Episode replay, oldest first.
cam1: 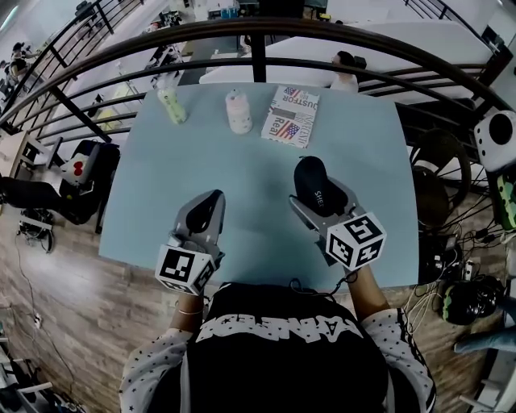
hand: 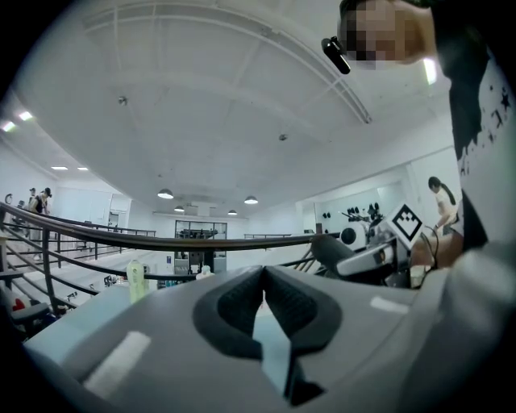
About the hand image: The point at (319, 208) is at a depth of 5.33 meters.
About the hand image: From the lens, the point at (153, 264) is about 5.11 meters away.
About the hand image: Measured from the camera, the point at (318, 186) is 3.44 meters away.
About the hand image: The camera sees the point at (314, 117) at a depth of 2.46 meters.
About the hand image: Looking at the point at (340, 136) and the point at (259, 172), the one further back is the point at (259, 172).
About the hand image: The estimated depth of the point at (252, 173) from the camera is 4.86 meters.
